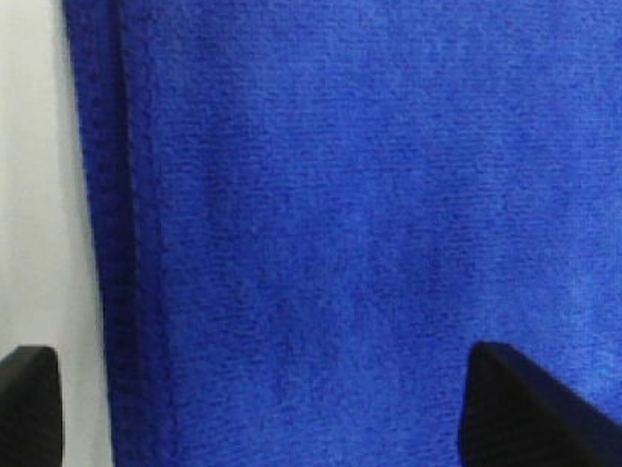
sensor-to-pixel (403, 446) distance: 16.2 centimetres
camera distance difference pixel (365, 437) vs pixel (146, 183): 2.5 centimetres
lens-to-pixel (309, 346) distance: 15.2 centimetres
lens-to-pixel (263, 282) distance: 14.7 centimetres
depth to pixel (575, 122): 16.9 centimetres
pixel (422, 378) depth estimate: 16.2 centimetres
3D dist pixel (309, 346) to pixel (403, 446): 3.1 centimetres
